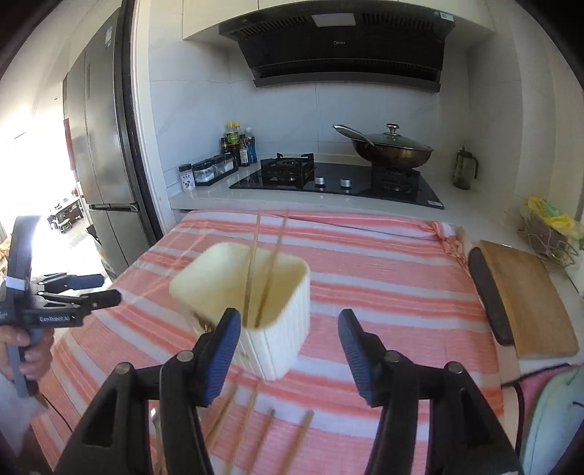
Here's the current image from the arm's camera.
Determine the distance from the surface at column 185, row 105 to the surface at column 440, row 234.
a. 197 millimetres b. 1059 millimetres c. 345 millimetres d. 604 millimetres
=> b
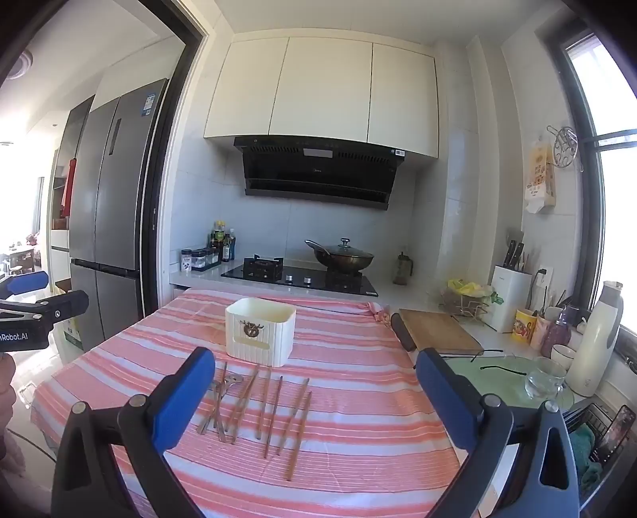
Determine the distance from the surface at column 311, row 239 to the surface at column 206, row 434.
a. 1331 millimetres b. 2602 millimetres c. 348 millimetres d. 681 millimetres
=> a
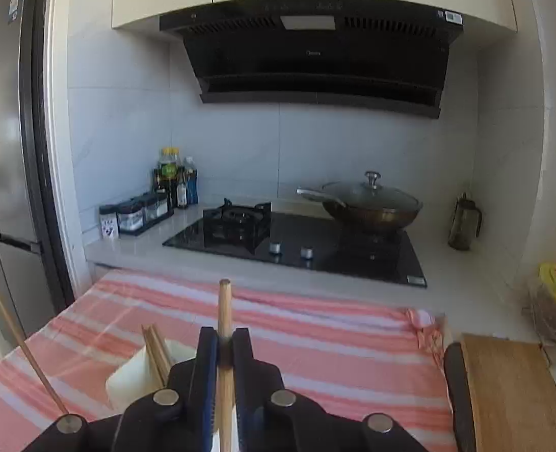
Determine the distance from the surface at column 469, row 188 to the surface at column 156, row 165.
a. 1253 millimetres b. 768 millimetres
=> a
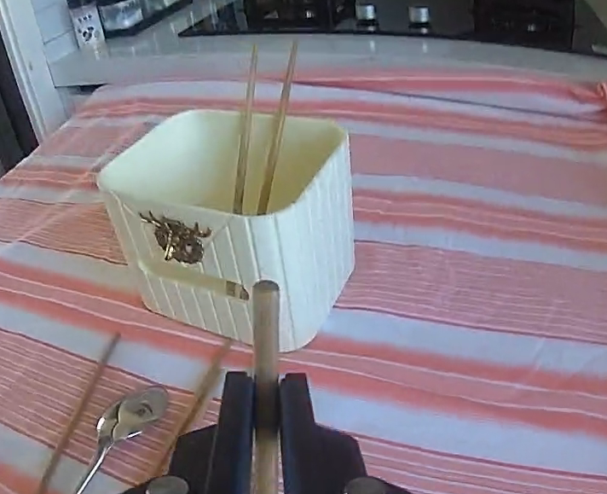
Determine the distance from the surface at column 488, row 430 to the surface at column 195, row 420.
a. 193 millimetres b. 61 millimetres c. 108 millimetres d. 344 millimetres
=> a
